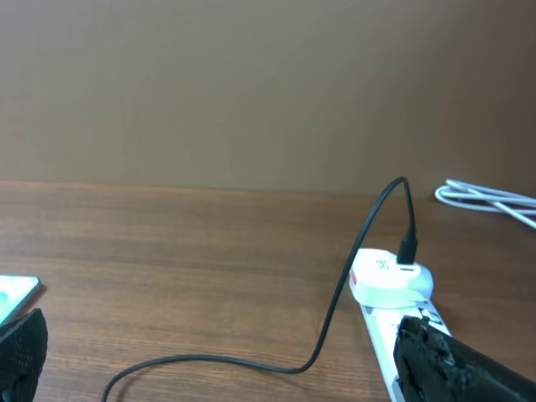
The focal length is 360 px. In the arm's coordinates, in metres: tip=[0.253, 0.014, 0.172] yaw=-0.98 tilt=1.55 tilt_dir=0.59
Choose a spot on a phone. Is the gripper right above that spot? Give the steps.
Phone: pixel (3, 292)
Going straight down, the gripper lands: below the picture
Gap right in the picture ≈ -0.227 m
Gap up in the picture ≈ 0.228 m
Picture right, in the arm's axes = (cos(yaw), sin(yaw)) = (cos(-0.98), sin(-0.98)) = (0.557, -0.830)
Picture up, in the arm's axes = (-sin(yaw), cos(yaw)) = (0.830, 0.557)
Move = gap right × picture right + gap up × picture up = -0.227 × (0.557, -0.830) + 0.228 × (0.830, 0.557) = (0.063, 0.315) m
New position = tip + move = (0.253, 0.014) + (0.063, 0.315) = (0.316, 0.329) m
Distance to move = √(0.063² + 0.315²) = 0.321 m
Lined up (within 0.02 m)? 0.321 ≥ 0.02, so no
